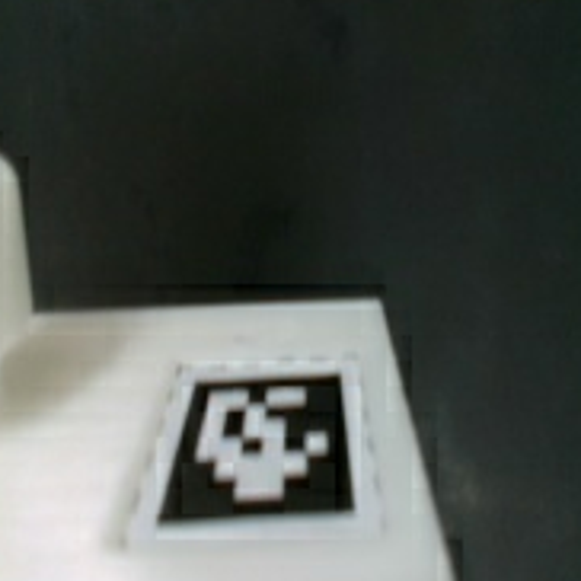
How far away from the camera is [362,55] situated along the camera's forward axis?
12.7 centimetres

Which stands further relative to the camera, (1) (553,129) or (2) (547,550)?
(2) (547,550)

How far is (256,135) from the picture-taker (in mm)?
131

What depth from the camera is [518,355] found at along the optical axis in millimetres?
139

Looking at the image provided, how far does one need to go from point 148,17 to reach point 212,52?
0.016 m

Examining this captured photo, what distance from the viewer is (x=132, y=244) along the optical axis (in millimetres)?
138

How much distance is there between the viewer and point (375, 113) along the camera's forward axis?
129 mm

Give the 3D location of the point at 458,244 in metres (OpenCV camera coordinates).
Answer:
(0.045, -0.007, 0.134)

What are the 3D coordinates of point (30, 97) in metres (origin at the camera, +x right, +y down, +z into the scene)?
(-0.066, -0.027, 0.132)

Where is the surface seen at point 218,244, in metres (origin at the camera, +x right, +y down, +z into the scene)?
(-0.019, -0.007, 0.137)

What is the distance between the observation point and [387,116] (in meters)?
0.129

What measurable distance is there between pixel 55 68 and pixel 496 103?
0.112 metres

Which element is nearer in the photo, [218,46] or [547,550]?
[218,46]

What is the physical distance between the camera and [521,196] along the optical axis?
0.132 meters

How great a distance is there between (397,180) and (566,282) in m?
0.050

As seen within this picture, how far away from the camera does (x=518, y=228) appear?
0.133m

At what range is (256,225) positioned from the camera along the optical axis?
13.6 centimetres

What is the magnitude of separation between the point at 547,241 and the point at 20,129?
13.9 centimetres

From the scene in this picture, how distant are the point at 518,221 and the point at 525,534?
0.055 meters
